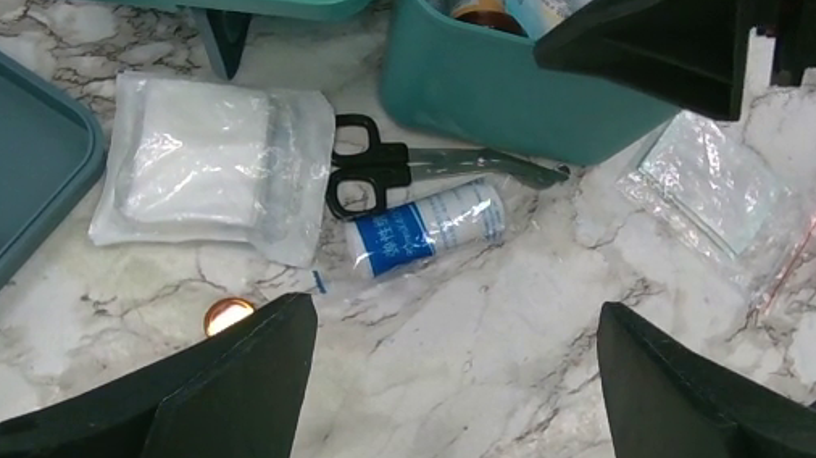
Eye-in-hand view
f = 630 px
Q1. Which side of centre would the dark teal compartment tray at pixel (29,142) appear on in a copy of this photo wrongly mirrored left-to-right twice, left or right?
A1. left

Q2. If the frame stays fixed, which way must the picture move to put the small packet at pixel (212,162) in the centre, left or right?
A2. right

